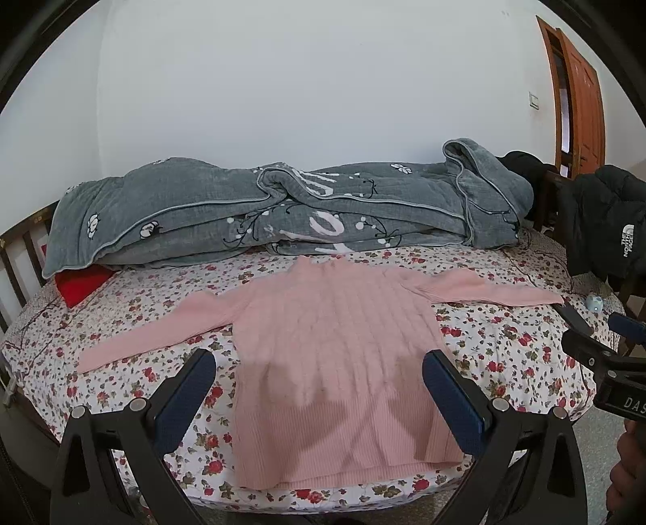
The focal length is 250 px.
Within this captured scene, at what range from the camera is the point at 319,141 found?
0.848m

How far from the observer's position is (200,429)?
274 mm

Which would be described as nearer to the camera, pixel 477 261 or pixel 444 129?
pixel 477 261

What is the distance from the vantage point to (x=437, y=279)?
0.494 m

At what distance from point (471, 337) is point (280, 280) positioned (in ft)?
1.400

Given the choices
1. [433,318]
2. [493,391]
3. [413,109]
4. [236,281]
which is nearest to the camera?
[493,391]

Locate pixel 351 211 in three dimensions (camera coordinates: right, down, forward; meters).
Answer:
(0.091, -0.193, 0.668)

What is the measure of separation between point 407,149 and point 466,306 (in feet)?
2.433

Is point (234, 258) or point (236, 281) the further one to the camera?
point (234, 258)

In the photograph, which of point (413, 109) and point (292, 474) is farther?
point (413, 109)

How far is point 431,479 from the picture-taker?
0.694ft

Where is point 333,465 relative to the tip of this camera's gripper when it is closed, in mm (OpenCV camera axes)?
(18, 188, 108)

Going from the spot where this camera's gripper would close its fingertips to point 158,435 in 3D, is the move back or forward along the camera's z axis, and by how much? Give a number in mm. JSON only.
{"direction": "back", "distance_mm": 74}

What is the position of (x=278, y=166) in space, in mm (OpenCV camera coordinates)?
(-119, -341, 679)

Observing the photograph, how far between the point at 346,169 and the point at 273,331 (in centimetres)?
68.3

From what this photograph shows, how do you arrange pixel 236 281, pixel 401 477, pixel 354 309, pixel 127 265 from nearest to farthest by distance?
1. pixel 401 477
2. pixel 354 309
3. pixel 236 281
4. pixel 127 265

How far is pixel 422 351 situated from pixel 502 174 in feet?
2.274

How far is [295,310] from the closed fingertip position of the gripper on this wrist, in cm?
34.8

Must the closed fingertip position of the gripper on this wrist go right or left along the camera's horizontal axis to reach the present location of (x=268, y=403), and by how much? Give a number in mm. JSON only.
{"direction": "left", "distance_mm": 65}

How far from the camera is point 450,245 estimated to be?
2.273ft

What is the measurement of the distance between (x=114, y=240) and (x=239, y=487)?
0.699m

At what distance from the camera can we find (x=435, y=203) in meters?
0.656

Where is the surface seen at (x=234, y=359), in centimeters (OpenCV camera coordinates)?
(-13.4, 12.7, 37.0)

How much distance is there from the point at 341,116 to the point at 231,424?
0.994m

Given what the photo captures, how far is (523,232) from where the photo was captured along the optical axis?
2.360 feet

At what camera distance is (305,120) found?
31.54 inches

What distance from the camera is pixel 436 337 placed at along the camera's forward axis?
368 millimetres
